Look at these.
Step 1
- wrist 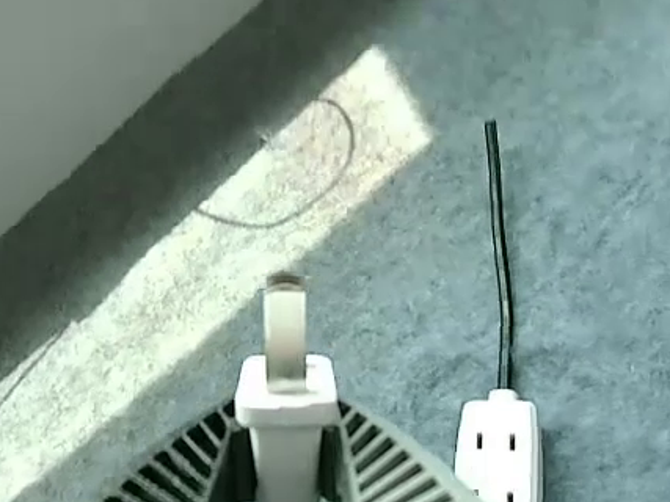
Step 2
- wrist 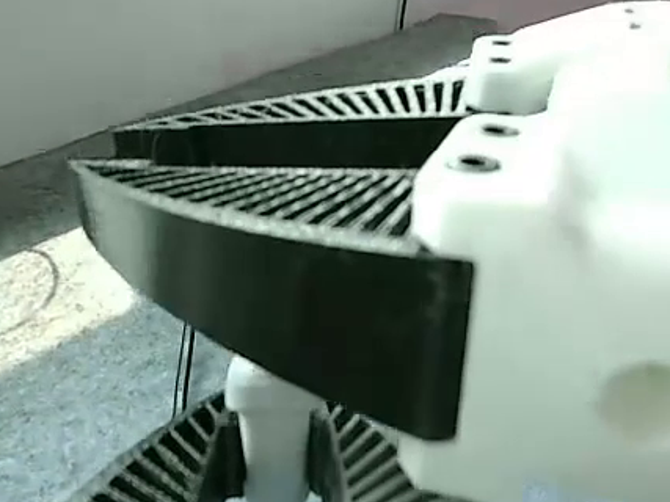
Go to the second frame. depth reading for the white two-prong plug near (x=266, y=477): 12cm
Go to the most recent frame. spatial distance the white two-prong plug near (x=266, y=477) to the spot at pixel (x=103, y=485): 3cm
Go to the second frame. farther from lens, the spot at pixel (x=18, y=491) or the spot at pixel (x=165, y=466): the spot at pixel (x=18, y=491)
